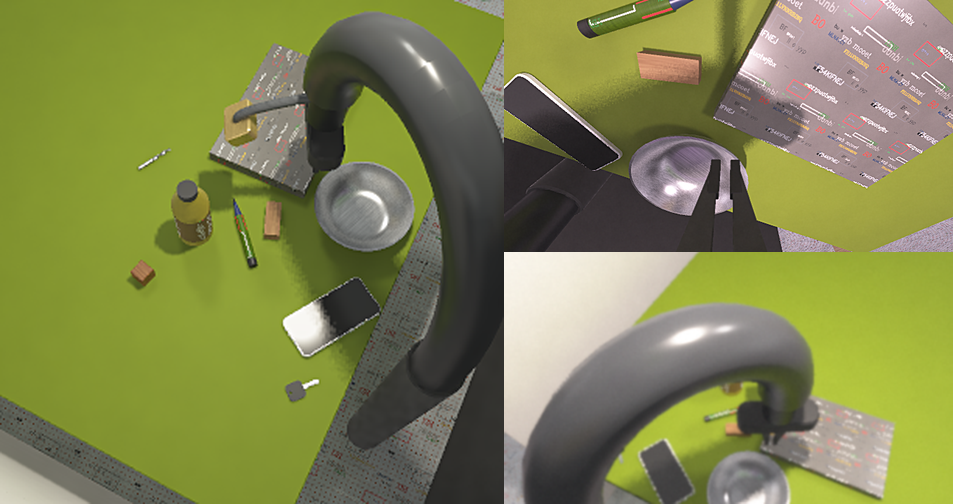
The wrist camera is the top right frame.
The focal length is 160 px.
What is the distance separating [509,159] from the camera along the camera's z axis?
451 millimetres

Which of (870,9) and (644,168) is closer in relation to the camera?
(870,9)

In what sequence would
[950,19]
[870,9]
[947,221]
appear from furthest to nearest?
1. [947,221]
2. [950,19]
3. [870,9]

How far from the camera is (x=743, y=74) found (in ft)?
0.519

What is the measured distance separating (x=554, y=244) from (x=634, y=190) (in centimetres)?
20.1

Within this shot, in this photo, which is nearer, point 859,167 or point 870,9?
point 870,9

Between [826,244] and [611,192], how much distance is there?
2308 millimetres

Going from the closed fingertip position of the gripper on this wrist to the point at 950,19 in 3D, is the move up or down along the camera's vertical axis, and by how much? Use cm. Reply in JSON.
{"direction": "up", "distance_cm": 13.2}

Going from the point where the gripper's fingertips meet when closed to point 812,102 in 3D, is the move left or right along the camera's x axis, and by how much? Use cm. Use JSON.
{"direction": "right", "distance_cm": 9.1}

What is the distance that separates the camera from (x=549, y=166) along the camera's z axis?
0.486m

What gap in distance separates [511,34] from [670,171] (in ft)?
0.755

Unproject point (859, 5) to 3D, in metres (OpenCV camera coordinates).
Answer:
(0.103, -0.095, 0.128)

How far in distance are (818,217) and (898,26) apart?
1.107 feet

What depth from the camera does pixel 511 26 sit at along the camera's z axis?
162 millimetres

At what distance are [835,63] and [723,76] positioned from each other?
111mm

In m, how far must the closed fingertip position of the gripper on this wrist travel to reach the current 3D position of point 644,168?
0.147

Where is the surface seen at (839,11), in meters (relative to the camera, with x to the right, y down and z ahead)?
(0.088, -0.092, 0.130)

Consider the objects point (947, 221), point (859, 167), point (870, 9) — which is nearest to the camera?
point (870, 9)

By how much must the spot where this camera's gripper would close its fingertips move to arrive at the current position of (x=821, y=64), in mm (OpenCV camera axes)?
(89, -90, 6)

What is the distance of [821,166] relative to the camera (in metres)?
0.221

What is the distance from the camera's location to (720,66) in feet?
0.584

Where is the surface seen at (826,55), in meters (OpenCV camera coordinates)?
(0.089, -0.064, 0.147)

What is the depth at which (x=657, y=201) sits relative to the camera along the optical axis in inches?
9.84

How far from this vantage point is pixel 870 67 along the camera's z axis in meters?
0.152

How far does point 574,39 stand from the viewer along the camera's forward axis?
16.7cm

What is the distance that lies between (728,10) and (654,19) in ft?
0.237

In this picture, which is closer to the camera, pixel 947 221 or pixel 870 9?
pixel 870 9
